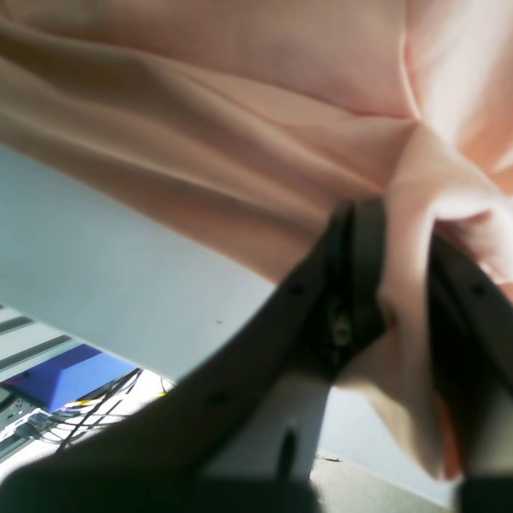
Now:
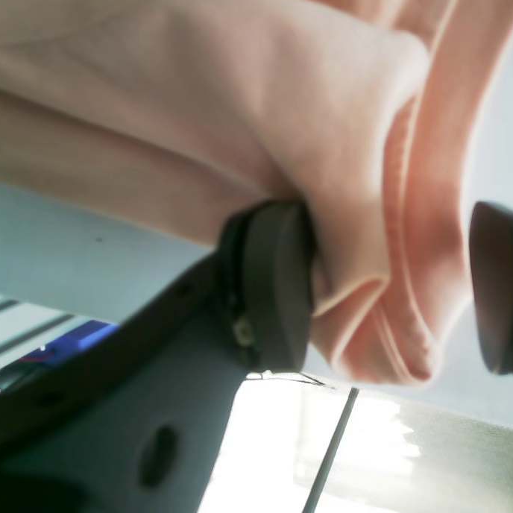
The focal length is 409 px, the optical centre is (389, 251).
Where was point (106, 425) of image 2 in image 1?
on the gripper
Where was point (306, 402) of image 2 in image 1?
hidden
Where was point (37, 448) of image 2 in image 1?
on the gripper
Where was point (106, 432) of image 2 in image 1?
on the gripper
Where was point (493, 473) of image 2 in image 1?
out of view
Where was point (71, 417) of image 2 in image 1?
on the gripper
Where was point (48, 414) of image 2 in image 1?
on the gripper
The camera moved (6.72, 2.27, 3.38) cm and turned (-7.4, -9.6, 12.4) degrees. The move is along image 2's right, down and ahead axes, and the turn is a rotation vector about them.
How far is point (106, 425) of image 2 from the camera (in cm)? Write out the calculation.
Match in image 1: it moves with the camera, so can't triangulate
Estimated depth ≈ 5.5 cm
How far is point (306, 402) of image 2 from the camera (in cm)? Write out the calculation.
Match in image 1: hidden, so can't triangulate
Estimated depth ≈ 108.8 cm
